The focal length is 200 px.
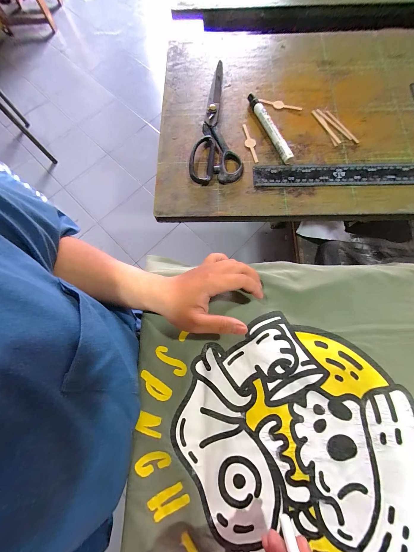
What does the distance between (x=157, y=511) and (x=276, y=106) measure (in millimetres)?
607

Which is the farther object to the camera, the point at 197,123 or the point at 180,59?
the point at 180,59

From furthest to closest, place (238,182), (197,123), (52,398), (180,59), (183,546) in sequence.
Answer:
1. (180,59)
2. (197,123)
3. (238,182)
4. (183,546)
5. (52,398)

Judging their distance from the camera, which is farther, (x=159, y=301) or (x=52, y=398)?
(x=159, y=301)

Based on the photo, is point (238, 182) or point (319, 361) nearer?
point (319, 361)

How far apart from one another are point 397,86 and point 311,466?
0.617 m

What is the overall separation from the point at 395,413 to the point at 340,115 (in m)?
0.460

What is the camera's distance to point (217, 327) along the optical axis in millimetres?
205

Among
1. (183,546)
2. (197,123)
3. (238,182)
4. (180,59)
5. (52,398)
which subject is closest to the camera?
(52,398)

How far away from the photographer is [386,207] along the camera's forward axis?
303mm

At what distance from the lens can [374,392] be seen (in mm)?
236

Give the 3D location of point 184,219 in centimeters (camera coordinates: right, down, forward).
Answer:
(-3.4, -8.7, 31.1)

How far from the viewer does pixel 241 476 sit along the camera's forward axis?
8.54 inches

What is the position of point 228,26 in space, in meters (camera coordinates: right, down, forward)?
(0.055, -0.640, 0.514)

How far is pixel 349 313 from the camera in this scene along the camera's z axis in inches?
10.05

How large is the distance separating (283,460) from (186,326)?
0.597 ft

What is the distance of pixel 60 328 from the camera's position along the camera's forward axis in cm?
15.4

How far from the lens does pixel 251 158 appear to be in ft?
1.086

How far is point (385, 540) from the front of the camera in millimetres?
201

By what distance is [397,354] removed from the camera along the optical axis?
24.3cm

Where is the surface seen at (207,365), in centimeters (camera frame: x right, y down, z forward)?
(0.1, 10.9, 24.5)

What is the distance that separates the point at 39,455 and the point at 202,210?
295 mm

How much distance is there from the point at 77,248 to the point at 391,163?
1.620 feet
